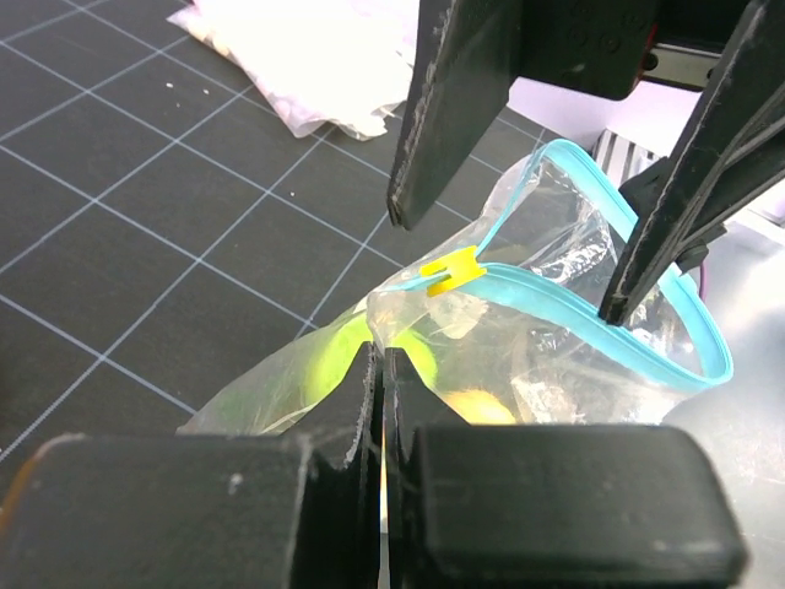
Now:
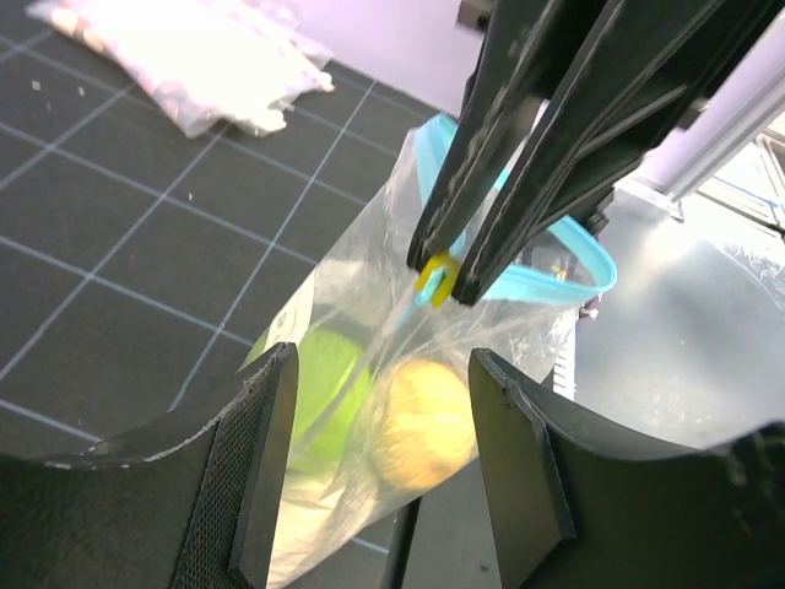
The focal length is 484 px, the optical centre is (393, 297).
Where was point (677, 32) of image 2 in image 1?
moved
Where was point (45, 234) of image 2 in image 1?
[165, 219]
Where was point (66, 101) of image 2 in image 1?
[193, 100]
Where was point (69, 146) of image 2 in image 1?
[191, 141]
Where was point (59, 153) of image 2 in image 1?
[182, 147]
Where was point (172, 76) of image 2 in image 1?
[286, 81]
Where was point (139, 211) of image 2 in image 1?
[245, 204]
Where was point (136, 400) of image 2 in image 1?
[228, 379]
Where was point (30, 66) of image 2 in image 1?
[166, 68]
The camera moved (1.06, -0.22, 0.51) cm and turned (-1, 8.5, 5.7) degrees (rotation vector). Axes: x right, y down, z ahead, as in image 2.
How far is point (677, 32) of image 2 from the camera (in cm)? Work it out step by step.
Same point in image 1: it moved, so can't triangulate
Estimated depth ≈ 8.7 cm
